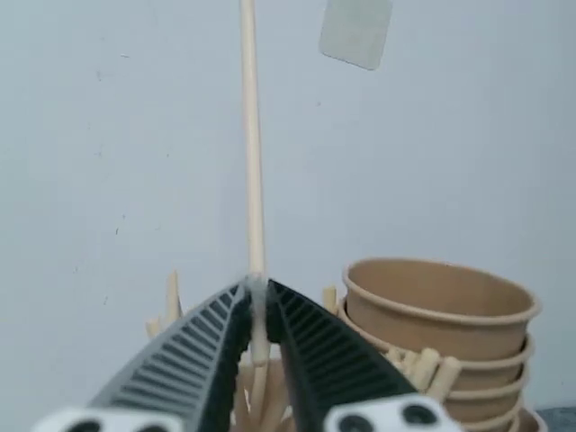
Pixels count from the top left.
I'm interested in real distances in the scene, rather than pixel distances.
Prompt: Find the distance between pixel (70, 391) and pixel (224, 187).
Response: Approx. 192 millimetres

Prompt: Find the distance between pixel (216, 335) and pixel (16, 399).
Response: Approx. 285 millimetres

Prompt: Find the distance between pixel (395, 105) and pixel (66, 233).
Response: Approx. 282 millimetres

